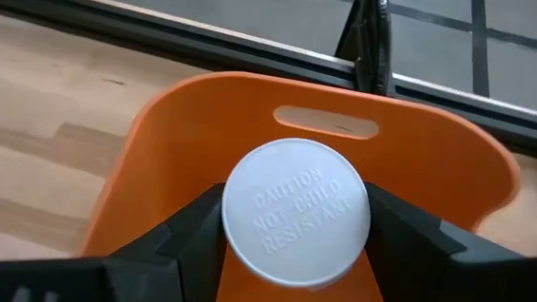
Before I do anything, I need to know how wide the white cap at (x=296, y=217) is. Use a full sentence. The white cap at (x=296, y=217) has a width of 4cm.
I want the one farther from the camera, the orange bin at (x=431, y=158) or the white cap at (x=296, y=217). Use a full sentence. Between the white cap at (x=296, y=217) and the orange bin at (x=431, y=158), the one that lies farther from the camera is the orange bin.
